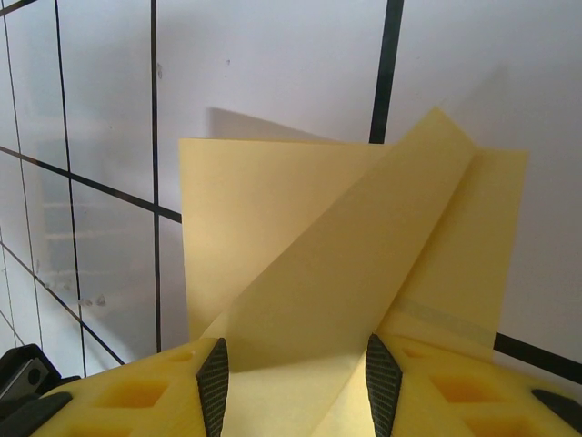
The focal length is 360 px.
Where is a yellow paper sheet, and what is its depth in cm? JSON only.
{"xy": [447, 305], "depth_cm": 8.1}
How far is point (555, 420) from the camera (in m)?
0.056
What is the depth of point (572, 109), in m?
0.062
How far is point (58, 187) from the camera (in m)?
0.233
